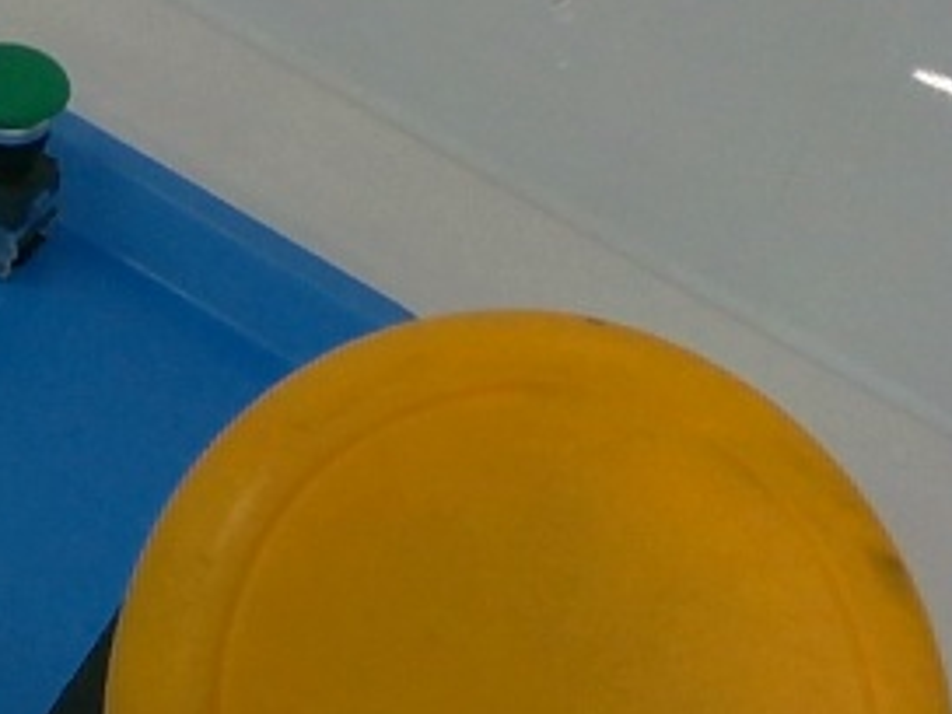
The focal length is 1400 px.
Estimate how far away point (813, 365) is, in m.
0.57
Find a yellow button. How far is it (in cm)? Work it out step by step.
Position in the image: (537, 684)
Edges: (110, 668), (943, 668)
Span in pixels = 943 - 110 = 833 px
Physical span ≈ 3.9 cm
Distance from the camera = focal length · physical span / span in pixels = 1400 · 3.9 / 833 = 6.6 cm
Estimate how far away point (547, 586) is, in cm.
6.6
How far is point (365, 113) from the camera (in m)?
0.61
